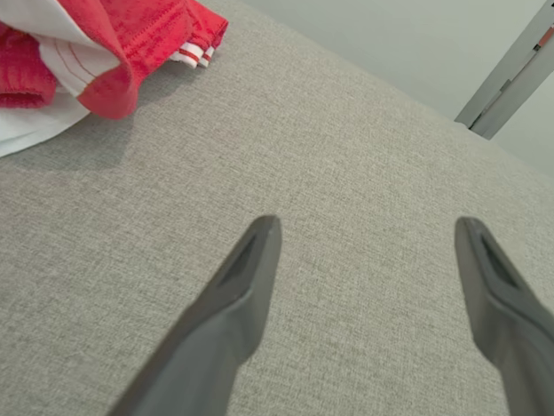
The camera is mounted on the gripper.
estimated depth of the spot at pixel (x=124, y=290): 7.5 in.
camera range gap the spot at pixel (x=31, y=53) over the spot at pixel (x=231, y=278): 4.1 in.
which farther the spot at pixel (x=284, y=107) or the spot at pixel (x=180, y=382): The spot at pixel (x=284, y=107).
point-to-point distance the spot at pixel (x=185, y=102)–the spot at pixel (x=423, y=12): 19.2 in.
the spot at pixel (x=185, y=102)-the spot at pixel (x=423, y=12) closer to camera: The spot at pixel (x=185, y=102).
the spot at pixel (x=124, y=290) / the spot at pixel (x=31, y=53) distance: 4.1 in.
